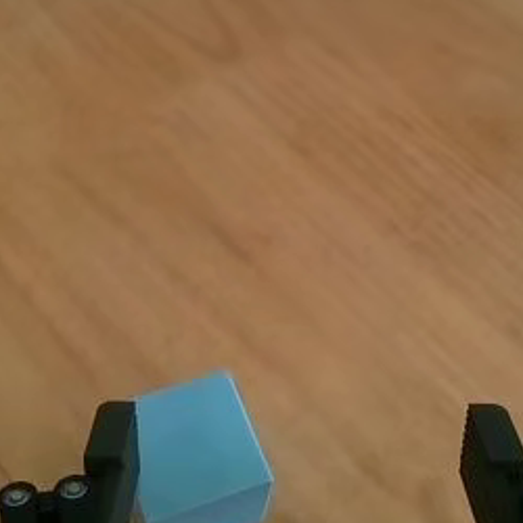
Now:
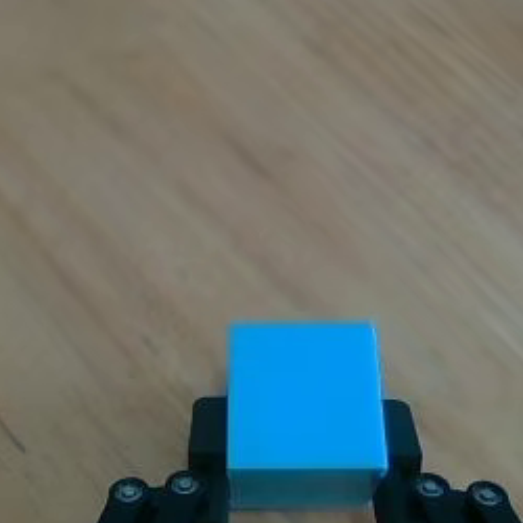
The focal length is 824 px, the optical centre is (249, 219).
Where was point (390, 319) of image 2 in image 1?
[350, 381]
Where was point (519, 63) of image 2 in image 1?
[479, 154]
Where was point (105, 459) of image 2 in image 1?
hidden
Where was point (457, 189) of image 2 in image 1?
[416, 266]
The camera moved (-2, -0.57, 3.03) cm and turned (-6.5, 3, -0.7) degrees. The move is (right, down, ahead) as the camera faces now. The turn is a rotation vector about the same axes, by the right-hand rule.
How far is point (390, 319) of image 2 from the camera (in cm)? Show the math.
Match in image 1: (350, 381)
Lens distortion: small
Without the rotation = (350, 381) rotated by (6.5, -3, 0.7) degrees = (304, 286)
Shift in x = 304 − 390 = -86 px
Pixels from centre = 304 − 249 = 55 px
Depth = (focal length × move right − pixels from centre × move ahead) ÷ shift = (824 × (-2) − 55 × 3.03) ÷ (-86) = (-1648 − 166.65) ÷ (-86) = -1814.65 ÷ (-86) = 21.1 cm
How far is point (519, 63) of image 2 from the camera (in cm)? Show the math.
Match in image 1: (479, 154)
Lens distortion: small
Without the rotation = (479, 154) rotated by (6.5, -3, 0.7) degrees = (438, 63)
Shift in x = 438 − 519 = -81 px
Pixels from centre = 438 − 249 = 189 px
Depth = (focal length × move right − pixels from centre × move ahead) ÷ shift = (824 × (-2) − 189 × 3.03) ÷ (-81) = (-1648 − 572.67) ÷ (-81) = -2220.67 ÷ (-81) = 27.4 cm
